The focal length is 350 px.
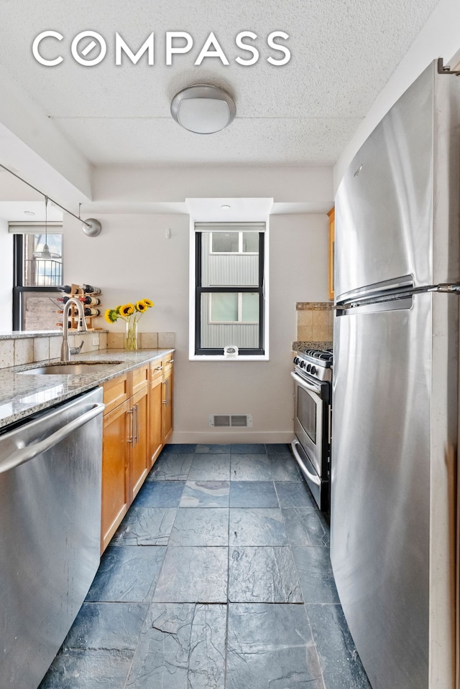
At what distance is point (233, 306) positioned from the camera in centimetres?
383

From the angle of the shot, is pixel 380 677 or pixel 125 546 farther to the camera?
pixel 125 546

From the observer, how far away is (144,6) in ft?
4.85

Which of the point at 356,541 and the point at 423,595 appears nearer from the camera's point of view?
the point at 423,595

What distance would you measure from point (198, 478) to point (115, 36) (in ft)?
8.60

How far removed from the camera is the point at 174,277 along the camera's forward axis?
133 inches

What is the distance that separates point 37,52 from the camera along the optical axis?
1732 mm

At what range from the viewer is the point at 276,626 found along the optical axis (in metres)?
1.30

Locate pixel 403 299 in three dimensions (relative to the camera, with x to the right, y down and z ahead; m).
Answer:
(0.43, -0.11, 0.86)

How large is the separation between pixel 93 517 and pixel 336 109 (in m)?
2.57

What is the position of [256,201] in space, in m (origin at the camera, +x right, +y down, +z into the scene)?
(0.23, -1.25, 3.06)

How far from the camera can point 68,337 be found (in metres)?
2.54

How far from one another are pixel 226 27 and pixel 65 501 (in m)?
2.06

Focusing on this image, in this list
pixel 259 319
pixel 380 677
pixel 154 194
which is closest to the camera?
pixel 380 677

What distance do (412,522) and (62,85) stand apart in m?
2.58

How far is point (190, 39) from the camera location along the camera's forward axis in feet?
5.45

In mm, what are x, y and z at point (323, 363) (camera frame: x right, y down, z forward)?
(595, 121, 2229)

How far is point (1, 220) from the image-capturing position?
3.60 metres

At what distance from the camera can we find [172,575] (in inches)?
61.7

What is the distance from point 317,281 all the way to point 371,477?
8.30 ft

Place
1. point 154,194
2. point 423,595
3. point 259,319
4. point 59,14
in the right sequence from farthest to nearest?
point 259,319
point 154,194
point 59,14
point 423,595

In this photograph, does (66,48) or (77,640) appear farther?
(66,48)

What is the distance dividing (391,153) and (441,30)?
3.46ft
